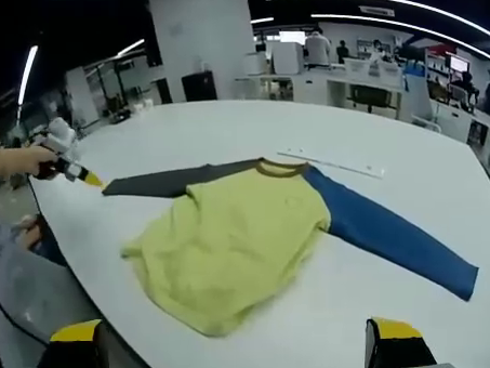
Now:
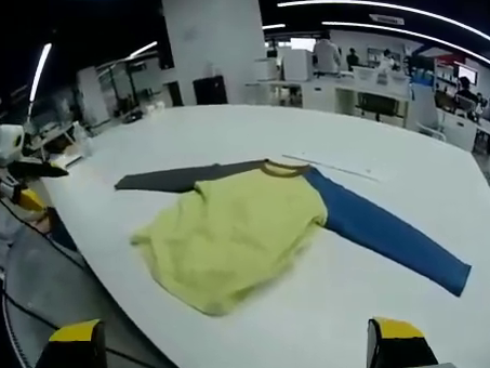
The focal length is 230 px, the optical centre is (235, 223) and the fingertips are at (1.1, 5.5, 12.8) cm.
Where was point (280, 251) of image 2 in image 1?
[285, 263]
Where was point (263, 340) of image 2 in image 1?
[268, 361]
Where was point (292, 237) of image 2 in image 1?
[296, 246]
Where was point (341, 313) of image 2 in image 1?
[349, 327]
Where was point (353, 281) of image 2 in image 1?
[360, 292]
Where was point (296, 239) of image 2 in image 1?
[300, 248]
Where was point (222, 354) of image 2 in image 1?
out of view
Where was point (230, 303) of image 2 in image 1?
[230, 323]
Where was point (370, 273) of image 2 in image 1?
[377, 281]
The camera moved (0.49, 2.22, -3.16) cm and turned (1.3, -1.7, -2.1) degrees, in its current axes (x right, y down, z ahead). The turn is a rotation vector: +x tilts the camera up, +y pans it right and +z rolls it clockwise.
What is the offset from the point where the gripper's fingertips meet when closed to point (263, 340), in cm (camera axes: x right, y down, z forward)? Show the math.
In image 1: (268, 361)
Lens distortion: too large to triangulate
Depth ≈ 26.4 cm
Right of the camera ≈ 3.5 cm
Down from the camera ≈ 14.8 cm
From the fingertips = (right, down, depth) - fingertips = (3.5, 14.8, 26.4) - (1.1, 5.5, 12.8) = (2.4, 9.3, 13.6) cm
Between the fingers? no
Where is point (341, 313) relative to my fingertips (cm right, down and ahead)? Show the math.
In image 1: (349, 327)
Lens distortion: too large to triangulate
Depth ≈ 27.0 cm
Right of the camera ≈ 14.3 cm
Down from the camera ≈ 12.1 cm
From the fingertips = (right, down, depth) - fingertips = (14.3, 12.1, 27.0) - (1.1, 5.5, 12.8) = (13.2, 6.6, 14.2) cm
Between the fingers? no
